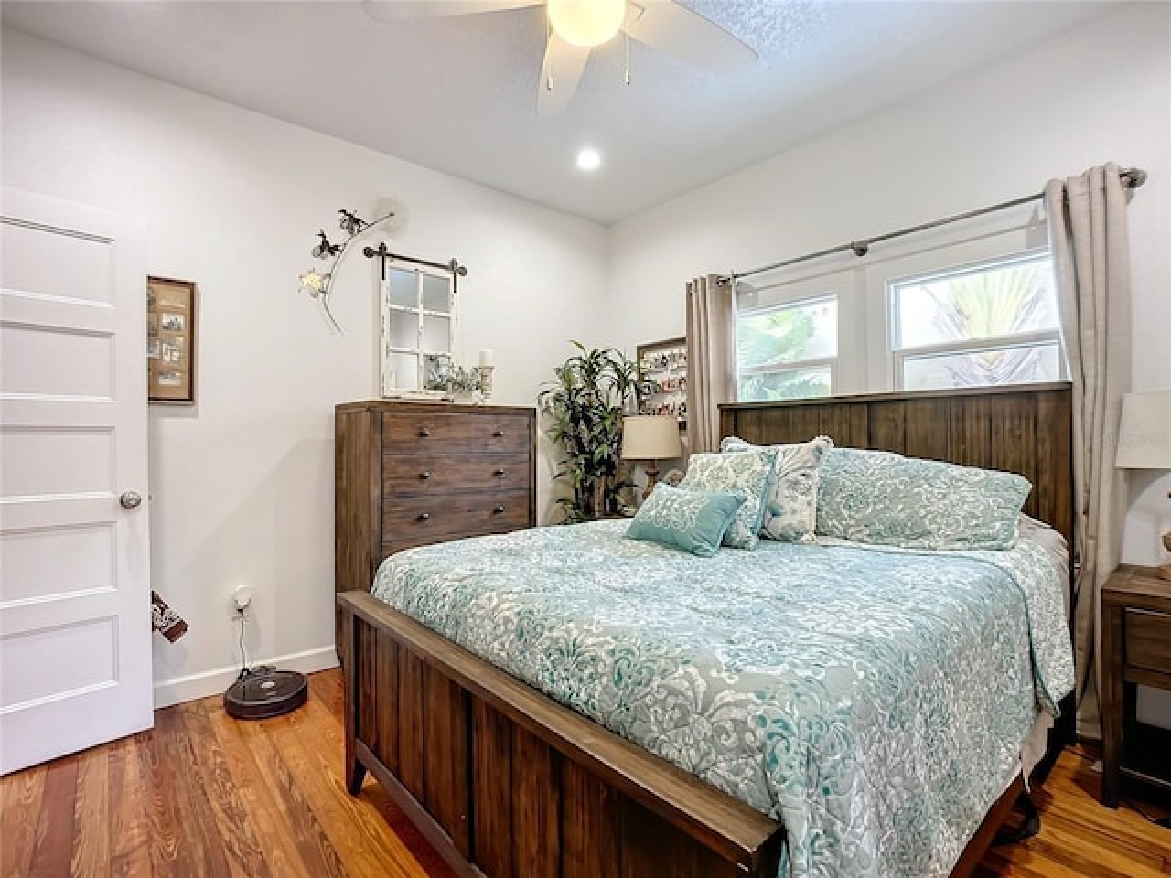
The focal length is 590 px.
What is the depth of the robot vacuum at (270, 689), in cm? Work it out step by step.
Endpoints: (223, 694), (308, 694)
True span ≈ 38.4 cm
Span in pixels = 308 - 223 = 85 px
Depth = focal length * true span / span in pixels = 590 * 38.4 / 85 = 266.5 cm
